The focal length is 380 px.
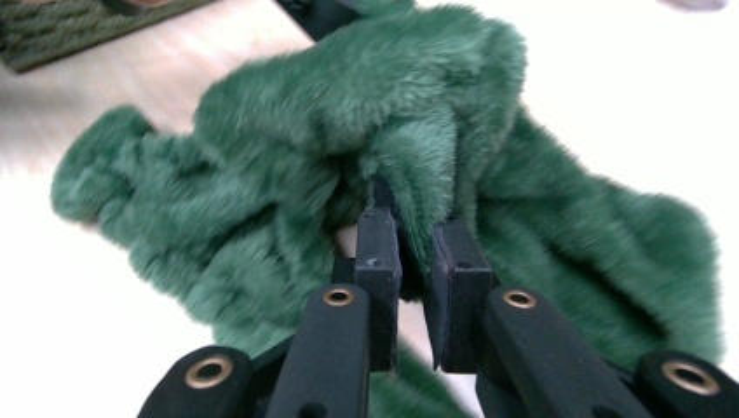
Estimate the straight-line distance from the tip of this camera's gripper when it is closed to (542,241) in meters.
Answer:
0.057

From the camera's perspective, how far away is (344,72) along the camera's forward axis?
0.096 metres

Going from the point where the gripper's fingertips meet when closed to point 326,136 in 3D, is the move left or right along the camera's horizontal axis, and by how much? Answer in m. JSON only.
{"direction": "left", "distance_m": 0.020}

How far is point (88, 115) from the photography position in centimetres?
25.3

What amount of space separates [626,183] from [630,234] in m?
0.086

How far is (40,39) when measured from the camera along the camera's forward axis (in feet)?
0.977

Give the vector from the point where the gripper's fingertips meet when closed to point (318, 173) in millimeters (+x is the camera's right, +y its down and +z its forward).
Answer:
(-25, -18, 5)

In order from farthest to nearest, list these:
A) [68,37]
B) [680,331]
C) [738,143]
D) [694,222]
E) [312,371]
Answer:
[68,37], [738,143], [694,222], [680,331], [312,371]

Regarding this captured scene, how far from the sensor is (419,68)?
0.092m

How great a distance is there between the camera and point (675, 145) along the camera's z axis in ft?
0.679

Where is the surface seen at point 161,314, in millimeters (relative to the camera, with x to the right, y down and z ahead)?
(-91, 46, 165)

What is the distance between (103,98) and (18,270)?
0.449 feet

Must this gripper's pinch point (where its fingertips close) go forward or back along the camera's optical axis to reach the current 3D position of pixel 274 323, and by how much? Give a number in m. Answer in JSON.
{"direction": "forward", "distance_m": 0.018}

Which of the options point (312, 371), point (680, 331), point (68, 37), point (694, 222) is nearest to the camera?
point (312, 371)

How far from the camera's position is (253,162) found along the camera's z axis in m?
0.117

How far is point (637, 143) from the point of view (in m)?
0.209

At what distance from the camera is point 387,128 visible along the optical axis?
9.6 cm

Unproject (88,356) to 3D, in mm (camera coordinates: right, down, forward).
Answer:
(-117, 61, 156)

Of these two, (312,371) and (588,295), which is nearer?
(312,371)

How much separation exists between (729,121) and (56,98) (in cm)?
43.4

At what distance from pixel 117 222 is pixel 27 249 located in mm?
63

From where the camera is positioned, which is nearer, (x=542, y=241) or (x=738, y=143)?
(x=542, y=241)

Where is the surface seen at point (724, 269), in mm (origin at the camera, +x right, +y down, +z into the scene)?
(154, 26, 163)

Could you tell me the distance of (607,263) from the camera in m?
0.115

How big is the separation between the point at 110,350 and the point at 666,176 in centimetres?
27.5

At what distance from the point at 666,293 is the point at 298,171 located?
0.363 feet

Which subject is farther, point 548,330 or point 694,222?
point 694,222
